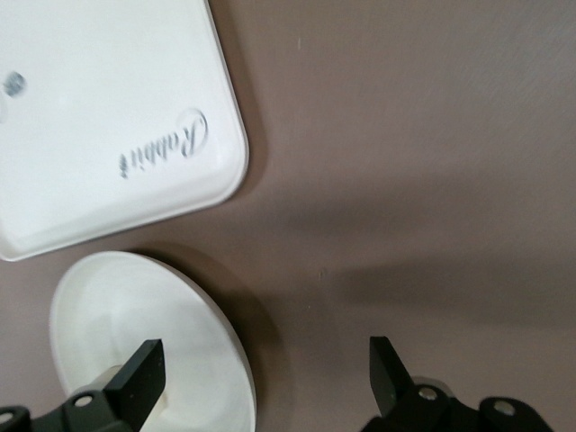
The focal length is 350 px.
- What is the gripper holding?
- The gripper isn't holding anything.
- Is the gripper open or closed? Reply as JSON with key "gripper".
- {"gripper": "open"}
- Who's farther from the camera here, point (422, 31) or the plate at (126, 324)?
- the plate at (126, 324)
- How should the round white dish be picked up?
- Gently, by its rim
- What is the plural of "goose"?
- Geese
